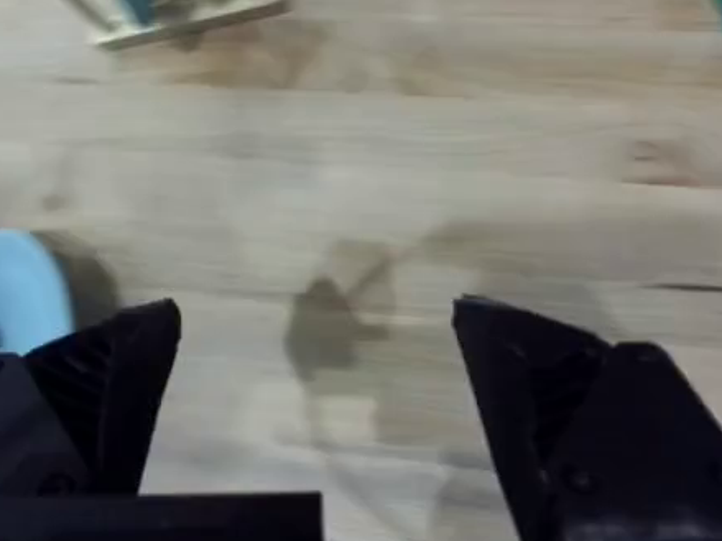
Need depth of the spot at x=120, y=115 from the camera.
About 38.8 cm.
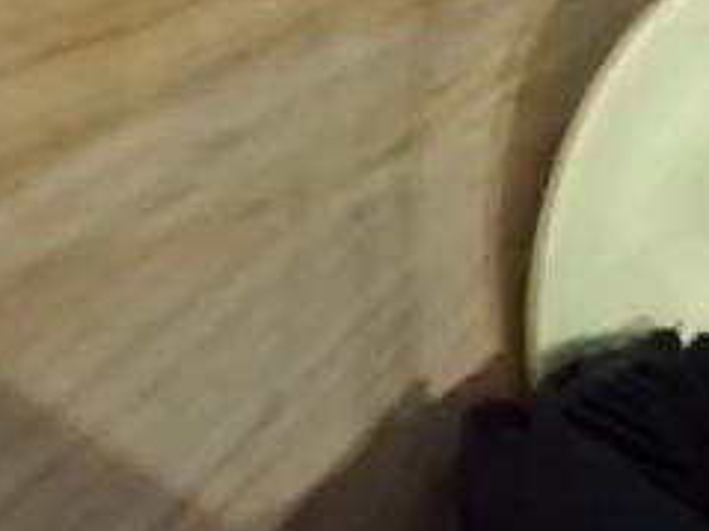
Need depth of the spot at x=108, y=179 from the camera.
About 11.3 cm.
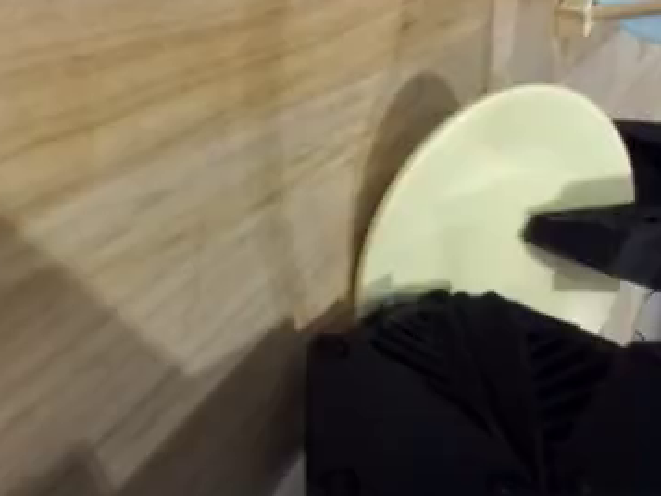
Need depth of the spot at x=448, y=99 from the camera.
About 23.5 cm.
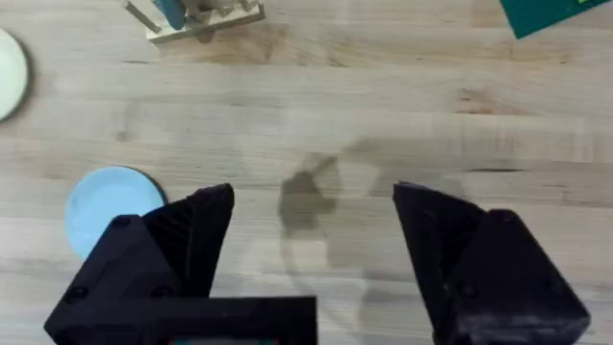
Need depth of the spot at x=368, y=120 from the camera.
About 37.4 cm.
